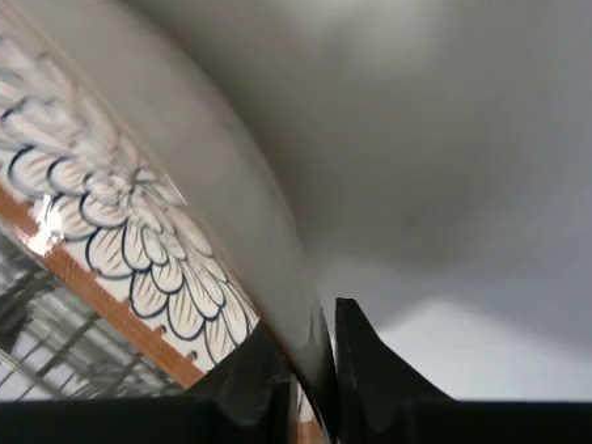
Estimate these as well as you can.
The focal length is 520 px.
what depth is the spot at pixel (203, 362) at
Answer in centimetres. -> 20
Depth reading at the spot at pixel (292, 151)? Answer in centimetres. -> 13
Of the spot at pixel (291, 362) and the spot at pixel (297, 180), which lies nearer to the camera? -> spot at pixel (291, 362)
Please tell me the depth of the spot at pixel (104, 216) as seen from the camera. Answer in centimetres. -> 19
